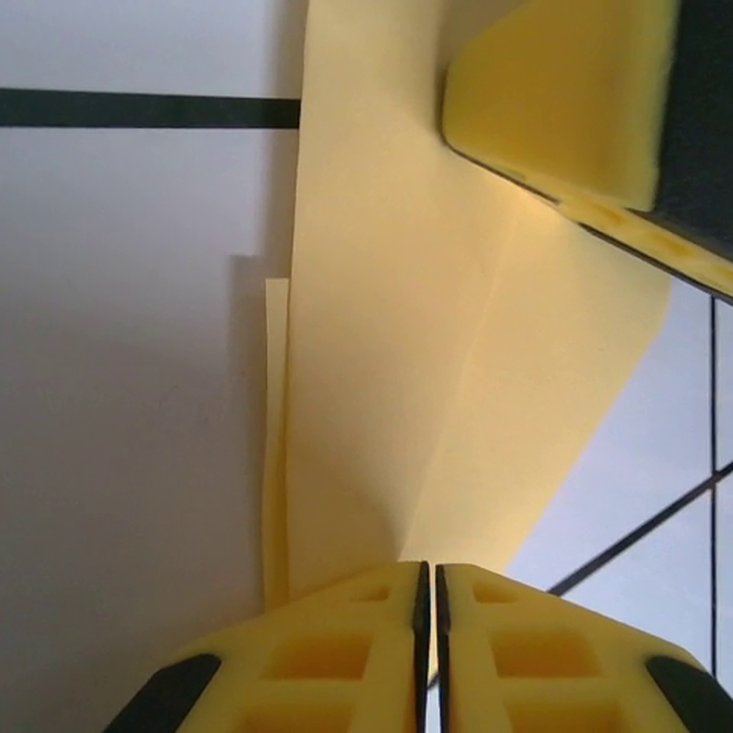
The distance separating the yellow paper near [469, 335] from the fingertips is 4.4 centimetres.
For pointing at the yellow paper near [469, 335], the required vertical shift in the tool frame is up.
